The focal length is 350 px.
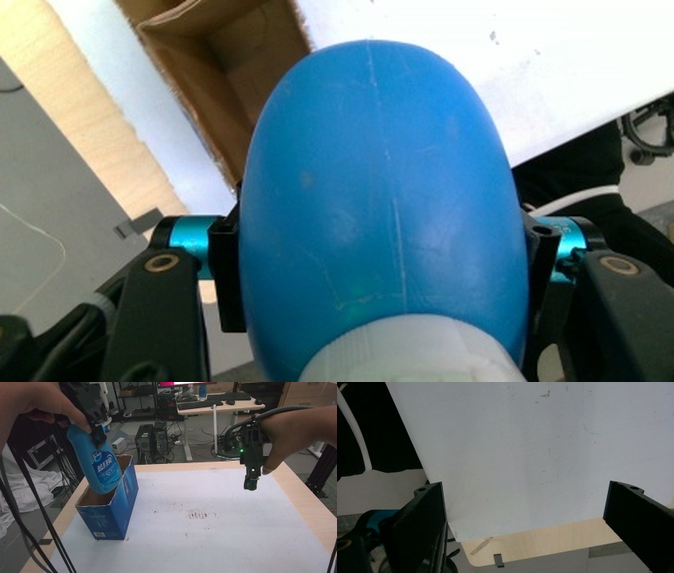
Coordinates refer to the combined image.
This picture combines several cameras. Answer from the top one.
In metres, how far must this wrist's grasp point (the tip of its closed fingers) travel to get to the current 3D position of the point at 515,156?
0.398

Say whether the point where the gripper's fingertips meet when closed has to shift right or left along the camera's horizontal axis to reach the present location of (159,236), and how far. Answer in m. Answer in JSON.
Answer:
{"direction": "left", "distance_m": 0.054}

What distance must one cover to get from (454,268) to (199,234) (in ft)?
0.201

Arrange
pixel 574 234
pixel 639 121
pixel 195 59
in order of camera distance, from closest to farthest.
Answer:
pixel 574 234 < pixel 195 59 < pixel 639 121

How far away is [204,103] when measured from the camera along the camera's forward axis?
26.8 cm

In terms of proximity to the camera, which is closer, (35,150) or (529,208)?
(529,208)

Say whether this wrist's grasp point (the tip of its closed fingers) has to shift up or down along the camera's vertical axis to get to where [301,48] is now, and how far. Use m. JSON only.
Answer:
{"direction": "up", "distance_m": 0.162}

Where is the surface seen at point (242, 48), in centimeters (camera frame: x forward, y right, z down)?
(37.3, -10.3, -15.4)

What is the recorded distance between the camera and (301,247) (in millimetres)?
67

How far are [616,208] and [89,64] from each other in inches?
30.55

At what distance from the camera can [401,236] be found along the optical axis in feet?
0.211

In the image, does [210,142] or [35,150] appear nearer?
[210,142]

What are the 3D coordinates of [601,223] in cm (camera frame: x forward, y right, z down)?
(55.6, 42.9, 5.3)

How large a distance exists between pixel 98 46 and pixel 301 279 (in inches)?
16.85

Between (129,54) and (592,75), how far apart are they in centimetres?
53.4

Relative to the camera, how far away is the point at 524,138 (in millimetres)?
433

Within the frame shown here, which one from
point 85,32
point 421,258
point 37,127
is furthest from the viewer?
point 37,127

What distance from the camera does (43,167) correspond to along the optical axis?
103.7 centimetres

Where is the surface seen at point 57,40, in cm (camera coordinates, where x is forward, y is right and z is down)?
(36.5, -29.8, -16.0)

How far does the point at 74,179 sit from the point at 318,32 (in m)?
1.052

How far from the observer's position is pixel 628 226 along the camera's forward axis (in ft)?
1.776

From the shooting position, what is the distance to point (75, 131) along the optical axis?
40.0 centimetres

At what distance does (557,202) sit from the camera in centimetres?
55.1

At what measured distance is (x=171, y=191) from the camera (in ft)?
1.424

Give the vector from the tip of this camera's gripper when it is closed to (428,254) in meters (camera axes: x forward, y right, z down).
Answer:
(-0.050, 0.007, 0.004)

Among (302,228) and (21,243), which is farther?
(21,243)

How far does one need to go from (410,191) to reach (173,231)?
60 mm
